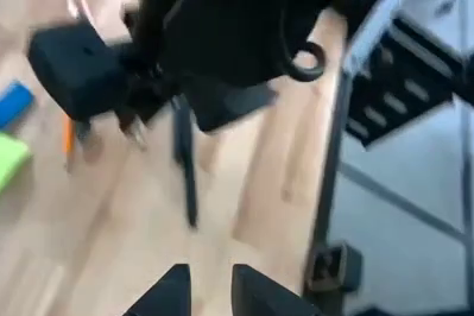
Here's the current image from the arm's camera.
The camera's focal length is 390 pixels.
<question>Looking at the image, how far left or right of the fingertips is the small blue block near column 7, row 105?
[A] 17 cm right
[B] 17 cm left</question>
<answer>B</answer>
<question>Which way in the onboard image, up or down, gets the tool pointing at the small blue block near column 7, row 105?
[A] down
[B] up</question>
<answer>B</answer>
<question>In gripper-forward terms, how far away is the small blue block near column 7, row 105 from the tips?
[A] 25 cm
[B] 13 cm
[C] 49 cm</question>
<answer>A</answer>
